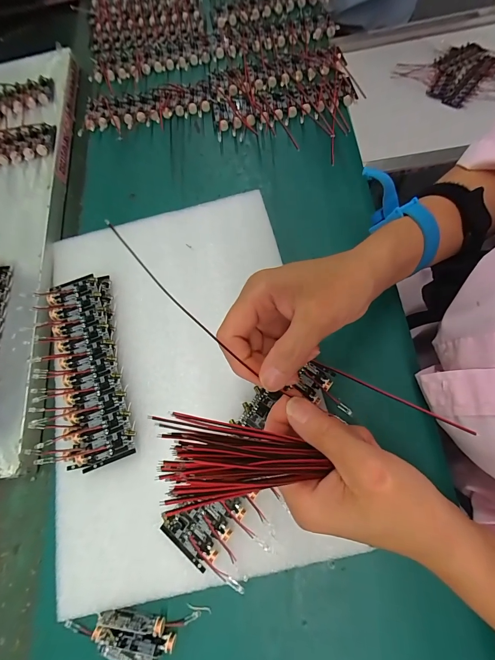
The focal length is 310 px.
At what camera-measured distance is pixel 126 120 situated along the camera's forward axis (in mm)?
377

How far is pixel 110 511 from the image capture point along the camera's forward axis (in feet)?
0.750

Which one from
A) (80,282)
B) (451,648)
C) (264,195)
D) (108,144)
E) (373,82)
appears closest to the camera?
(451,648)

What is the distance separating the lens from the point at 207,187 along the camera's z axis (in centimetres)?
33.5

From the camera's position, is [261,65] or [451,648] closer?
[451,648]

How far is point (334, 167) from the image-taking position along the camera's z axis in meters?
0.324

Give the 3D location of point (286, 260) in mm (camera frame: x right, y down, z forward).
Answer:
(37, -66, 291)

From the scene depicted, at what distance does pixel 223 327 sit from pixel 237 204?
187mm

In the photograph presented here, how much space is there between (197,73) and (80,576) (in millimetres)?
532

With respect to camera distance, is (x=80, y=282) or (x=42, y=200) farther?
(x=42, y=200)

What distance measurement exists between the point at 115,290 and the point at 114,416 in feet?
0.384

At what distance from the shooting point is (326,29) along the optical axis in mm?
393

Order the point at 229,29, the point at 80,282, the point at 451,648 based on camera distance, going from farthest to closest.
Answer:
the point at 229,29 > the point at 80,282 > the point at 451,648

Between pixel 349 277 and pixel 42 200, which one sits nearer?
pixel 349 277

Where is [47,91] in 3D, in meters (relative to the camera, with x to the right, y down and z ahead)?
(-0.250, -0.298, 0.388)

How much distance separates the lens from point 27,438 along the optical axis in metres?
0.245

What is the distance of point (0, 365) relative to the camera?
0.272 meters

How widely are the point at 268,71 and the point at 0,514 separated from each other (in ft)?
1.748

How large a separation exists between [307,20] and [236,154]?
23.8cm

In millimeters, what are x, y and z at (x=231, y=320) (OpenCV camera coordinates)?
(-9, -5, 172)

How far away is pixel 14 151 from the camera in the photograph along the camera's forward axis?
1.153 ft

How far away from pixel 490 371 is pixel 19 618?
36.7 cm

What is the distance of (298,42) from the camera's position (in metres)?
0.394
